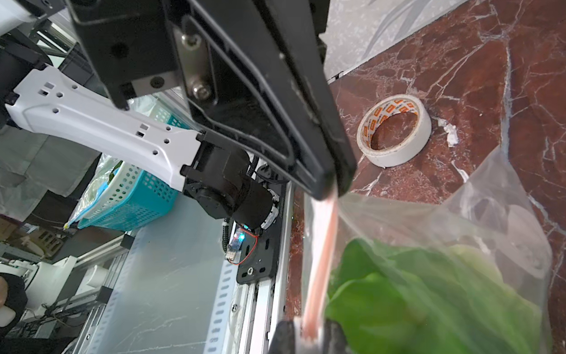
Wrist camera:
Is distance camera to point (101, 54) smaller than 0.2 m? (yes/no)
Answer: yes
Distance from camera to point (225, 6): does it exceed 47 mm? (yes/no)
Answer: yes
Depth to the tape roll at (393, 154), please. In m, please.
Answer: 0.358 m
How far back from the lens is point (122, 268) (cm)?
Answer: 75.8 cm
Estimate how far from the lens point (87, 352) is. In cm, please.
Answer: 66.1 cm
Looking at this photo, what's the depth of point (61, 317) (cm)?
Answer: 82.3 cm
